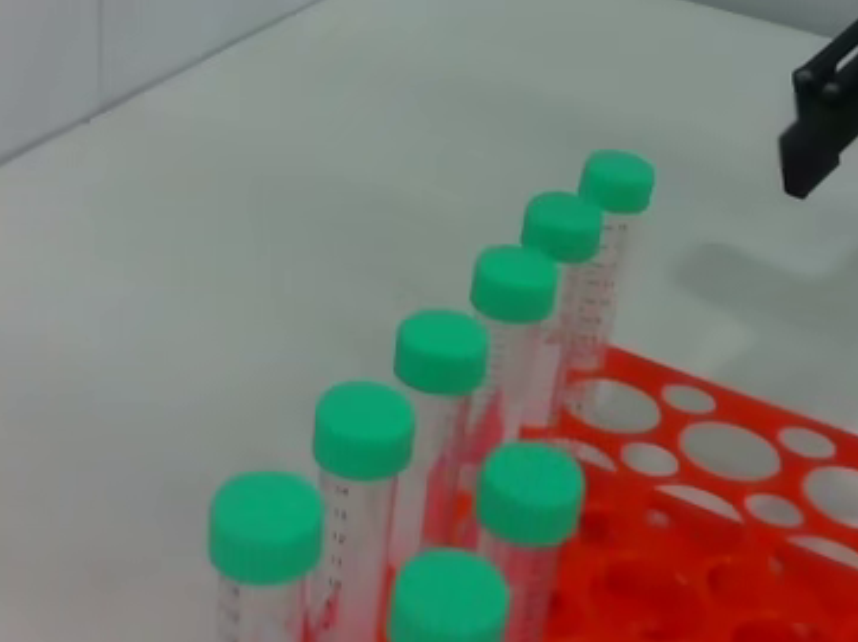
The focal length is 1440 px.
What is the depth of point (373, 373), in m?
0.51
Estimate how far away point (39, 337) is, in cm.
50.4
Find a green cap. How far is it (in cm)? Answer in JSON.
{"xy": [449, 612], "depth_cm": 24.6}
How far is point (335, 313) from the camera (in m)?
0.54
